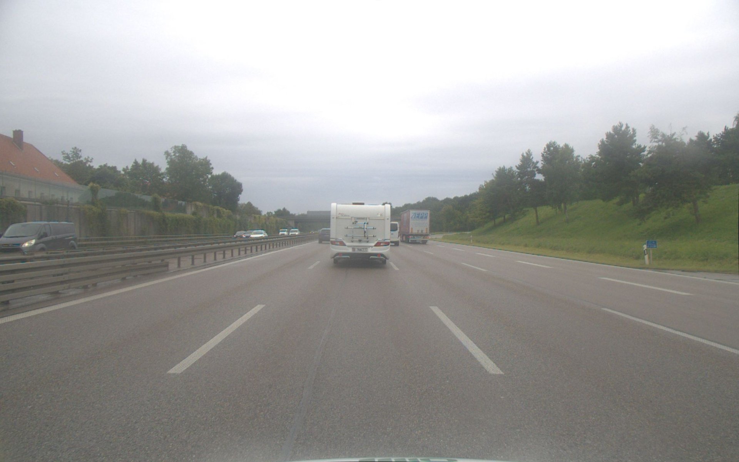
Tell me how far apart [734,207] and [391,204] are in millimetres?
36480

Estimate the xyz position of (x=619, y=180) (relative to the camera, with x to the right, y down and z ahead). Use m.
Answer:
(25.20, -4.57, 64.19)

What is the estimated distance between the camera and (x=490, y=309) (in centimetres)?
1201

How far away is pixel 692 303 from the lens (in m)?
13.8

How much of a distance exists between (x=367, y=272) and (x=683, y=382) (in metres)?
16.3

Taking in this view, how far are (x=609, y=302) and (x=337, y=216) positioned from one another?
12460 mm

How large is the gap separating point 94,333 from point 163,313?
7.01 ft

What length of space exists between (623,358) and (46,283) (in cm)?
1120

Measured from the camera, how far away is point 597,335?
9267 mm

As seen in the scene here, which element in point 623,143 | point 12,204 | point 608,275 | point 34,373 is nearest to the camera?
point 34,373

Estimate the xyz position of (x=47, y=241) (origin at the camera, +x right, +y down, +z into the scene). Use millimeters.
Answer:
(-16295, 671, 30905)

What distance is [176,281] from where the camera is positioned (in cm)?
1742

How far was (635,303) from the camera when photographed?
45.4ft

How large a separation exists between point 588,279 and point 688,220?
36053 millimetres

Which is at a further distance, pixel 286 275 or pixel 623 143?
pixel 623 143

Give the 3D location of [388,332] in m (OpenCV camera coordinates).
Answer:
(0.20, 1.51, 9.36)

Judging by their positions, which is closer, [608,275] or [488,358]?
[488,358]

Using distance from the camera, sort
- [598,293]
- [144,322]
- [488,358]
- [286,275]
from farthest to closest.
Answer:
[286,275]
[598,293]
[144,322]
[488,358]

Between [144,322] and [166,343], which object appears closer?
[166,343]

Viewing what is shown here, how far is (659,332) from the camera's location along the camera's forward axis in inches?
377

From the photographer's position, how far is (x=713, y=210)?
166 ft

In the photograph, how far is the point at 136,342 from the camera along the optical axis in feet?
26.6

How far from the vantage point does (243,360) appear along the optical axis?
7.25m
